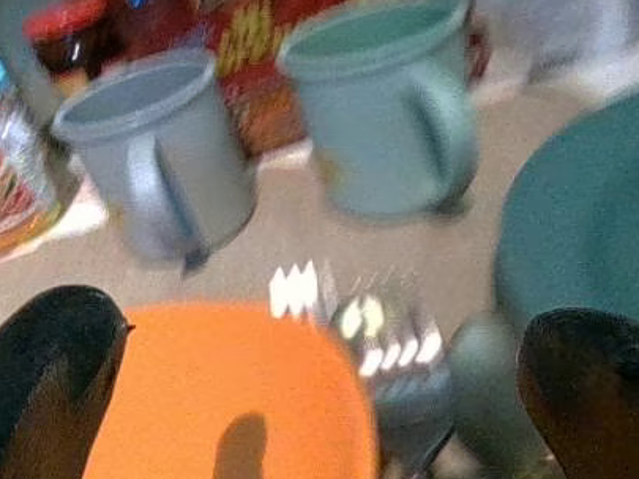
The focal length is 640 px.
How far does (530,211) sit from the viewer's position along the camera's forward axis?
8.84 inches

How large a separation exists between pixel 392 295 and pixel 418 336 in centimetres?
3.1

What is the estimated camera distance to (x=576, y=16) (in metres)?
0.37

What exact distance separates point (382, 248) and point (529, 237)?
0.271 ft

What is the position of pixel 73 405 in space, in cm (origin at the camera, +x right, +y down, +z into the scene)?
(-3.1, 2.1, 7.7)

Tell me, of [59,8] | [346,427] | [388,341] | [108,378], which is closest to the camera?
[108,378]

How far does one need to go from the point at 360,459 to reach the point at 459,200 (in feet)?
0.53

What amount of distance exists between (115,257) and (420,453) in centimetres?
22.0

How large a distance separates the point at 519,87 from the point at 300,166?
0.13 m

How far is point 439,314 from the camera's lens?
23.8 centimetres

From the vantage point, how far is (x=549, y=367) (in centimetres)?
9.4

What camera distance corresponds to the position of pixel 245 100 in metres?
0.38

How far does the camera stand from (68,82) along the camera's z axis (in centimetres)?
41.4

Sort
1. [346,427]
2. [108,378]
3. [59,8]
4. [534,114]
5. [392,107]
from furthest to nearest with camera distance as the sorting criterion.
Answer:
[59,8], [534,114], [392,107], [346,427], [108,378]

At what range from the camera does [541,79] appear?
1.229ft

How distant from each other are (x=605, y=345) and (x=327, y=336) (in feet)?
0.40

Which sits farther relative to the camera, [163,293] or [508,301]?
[163,293]

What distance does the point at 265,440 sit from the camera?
19.2 cm

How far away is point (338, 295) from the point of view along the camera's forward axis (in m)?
0.26

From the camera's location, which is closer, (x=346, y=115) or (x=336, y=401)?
(x=336, y=401)

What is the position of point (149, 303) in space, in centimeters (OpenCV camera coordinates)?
(-8.2, 3.1, 30.1)

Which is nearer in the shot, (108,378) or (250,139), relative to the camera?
(108,378)

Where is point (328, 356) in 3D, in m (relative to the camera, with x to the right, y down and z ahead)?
(0.003, 0.036, 0.193)
